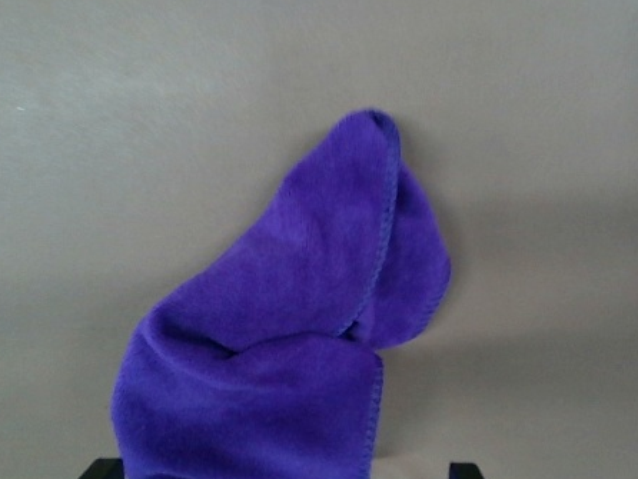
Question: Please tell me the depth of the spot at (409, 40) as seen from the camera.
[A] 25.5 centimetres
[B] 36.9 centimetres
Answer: A

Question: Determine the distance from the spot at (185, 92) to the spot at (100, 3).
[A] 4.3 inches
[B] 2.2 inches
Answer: B

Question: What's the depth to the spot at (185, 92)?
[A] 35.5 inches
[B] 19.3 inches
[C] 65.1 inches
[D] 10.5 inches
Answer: D

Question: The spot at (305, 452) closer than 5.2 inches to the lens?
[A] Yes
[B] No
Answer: B

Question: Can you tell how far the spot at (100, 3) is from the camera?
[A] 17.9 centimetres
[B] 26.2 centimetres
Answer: B

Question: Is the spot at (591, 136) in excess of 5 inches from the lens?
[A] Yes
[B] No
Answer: A

